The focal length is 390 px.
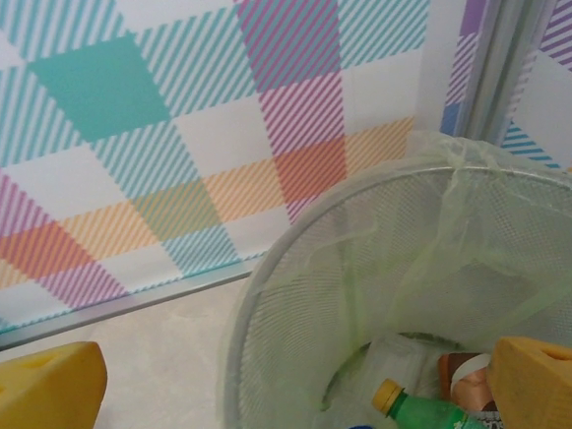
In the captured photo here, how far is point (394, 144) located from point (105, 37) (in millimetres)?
338

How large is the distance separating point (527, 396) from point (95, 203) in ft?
1.473

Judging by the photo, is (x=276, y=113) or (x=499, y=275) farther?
(x=276, y=113)

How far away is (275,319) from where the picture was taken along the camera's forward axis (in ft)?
0.777

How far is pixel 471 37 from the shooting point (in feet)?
1.297

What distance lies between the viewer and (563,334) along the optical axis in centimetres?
28.9

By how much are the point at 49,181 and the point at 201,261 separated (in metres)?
0.233

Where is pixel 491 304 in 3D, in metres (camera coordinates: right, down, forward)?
(0.180, 0.079, 0.334)

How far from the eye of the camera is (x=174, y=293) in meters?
0.569

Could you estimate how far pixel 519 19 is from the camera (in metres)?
0.357

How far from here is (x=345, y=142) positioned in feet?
1.523

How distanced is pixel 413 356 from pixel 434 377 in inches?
1.37

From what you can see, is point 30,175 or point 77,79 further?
point 30,175

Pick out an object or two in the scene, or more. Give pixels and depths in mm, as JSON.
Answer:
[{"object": "bottles", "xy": [432, 426], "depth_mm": 325}, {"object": "bin", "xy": [275, 264], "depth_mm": 230}]

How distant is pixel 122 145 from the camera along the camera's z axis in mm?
390

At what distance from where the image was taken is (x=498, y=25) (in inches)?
14.50

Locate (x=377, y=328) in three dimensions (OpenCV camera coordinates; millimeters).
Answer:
(101, 125, 424)

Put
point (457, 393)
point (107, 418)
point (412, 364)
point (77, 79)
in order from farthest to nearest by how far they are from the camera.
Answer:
1. point (107, 418)
2. point (412, 364)
3. point (457, 393)
4. point (77, 79)
